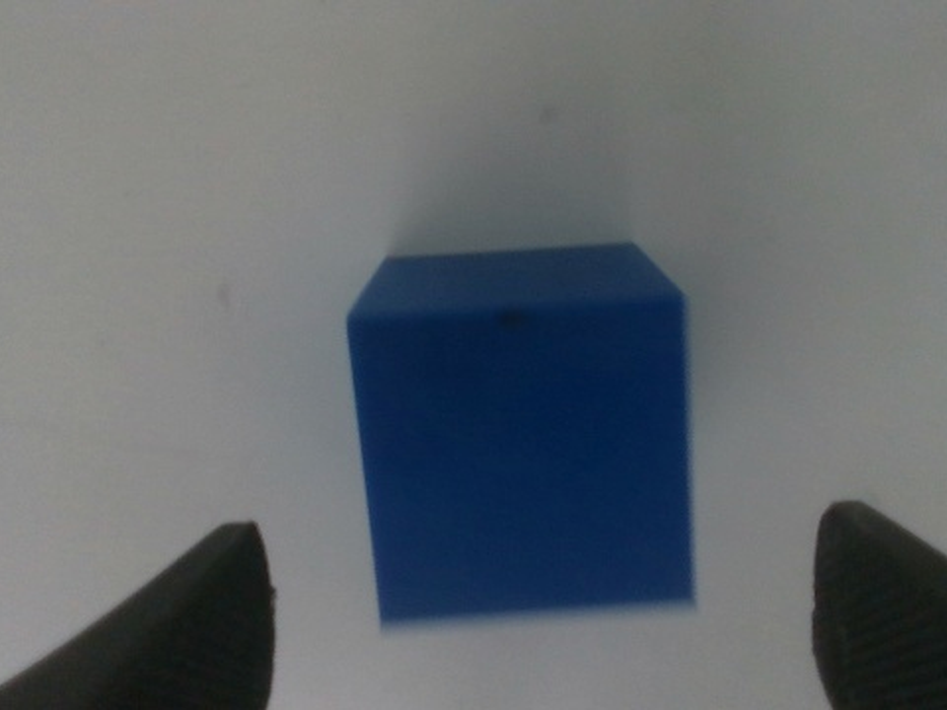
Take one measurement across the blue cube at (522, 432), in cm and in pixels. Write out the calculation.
True size ≈ 4.9 cm
Opposite edges: (362, 444), (686, 420)
Size in the image = √((686 - 362)² + (444 - 420)²) = 325 px
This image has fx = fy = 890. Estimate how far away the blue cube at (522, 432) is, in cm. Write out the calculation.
Depth = focal length × true size / size in the image = 890 × 4.9 / 325 = 13.4 cm
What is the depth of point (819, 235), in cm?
17.8
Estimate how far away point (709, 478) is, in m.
0.190
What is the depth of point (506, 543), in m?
0.138
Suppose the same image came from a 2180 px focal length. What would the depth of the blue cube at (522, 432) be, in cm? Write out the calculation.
Depth = focal length × true size / size in the image = 2180 × 4.9 / 325 = 32.9 cm
